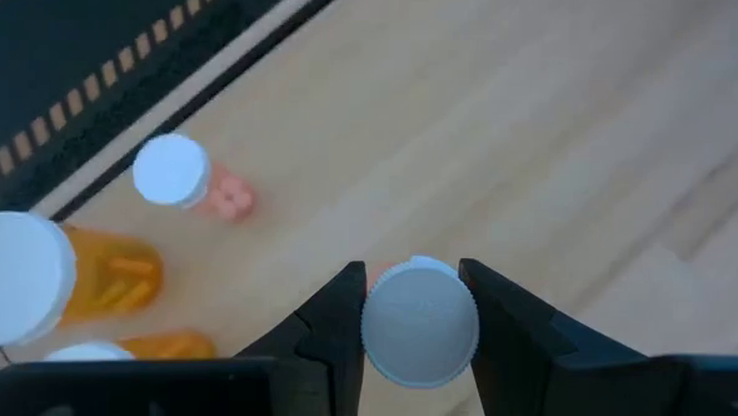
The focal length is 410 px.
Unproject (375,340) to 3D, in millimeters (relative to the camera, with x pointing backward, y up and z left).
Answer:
(-83, -27, -1)

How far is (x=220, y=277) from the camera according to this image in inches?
7.84

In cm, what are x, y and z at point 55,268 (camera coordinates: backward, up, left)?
(-13.4, -2.0, 10.4)

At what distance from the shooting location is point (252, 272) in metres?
0.199

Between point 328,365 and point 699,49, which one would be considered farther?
point 699,49

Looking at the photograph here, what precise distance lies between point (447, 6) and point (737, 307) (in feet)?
0.761

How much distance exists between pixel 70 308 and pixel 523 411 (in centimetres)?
15.1

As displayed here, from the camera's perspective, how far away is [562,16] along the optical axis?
0.207 meters

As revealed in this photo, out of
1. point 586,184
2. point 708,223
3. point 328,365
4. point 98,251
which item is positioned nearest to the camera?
point 328,365

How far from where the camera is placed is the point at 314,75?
0.691ft

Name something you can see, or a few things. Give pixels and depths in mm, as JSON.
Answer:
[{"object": "small white-capped medicine bottle", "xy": [420, 321], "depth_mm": 84}, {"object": "pinkish bottle", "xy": [174, 174], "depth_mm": 144}, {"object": "white cap", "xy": [420, 292], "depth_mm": 85}]

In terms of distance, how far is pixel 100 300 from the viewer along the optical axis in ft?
0.530

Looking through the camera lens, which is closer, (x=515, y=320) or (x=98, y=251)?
(x=515, y=320)

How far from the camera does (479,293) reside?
86mm

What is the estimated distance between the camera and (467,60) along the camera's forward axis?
207mm

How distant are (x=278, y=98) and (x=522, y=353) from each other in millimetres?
180

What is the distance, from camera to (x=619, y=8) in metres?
0.206

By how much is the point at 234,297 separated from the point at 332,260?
0.168 feet
